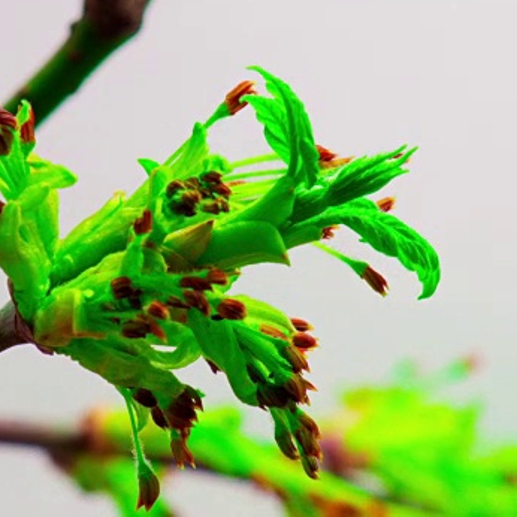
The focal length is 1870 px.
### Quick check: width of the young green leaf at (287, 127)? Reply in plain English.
The young green leaf at (287, 127): about 4 mm.

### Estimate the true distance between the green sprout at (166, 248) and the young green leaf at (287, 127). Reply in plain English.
Around 14 mm.

